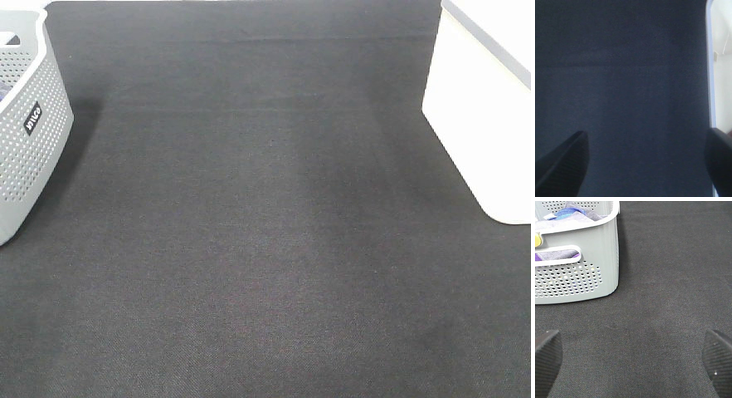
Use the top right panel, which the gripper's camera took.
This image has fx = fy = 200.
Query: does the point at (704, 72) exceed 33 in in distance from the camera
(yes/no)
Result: no
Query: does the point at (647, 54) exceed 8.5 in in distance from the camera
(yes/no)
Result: yes
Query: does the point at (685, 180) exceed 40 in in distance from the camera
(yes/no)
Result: no
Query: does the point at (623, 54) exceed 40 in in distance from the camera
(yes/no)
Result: no
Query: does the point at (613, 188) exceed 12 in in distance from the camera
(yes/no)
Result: yes
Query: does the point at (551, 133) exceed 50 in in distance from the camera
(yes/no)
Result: no
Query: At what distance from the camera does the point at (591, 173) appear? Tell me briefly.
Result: About 18.7 in from the camera.
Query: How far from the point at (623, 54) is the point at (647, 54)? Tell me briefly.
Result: Estimated: 2.5 in.
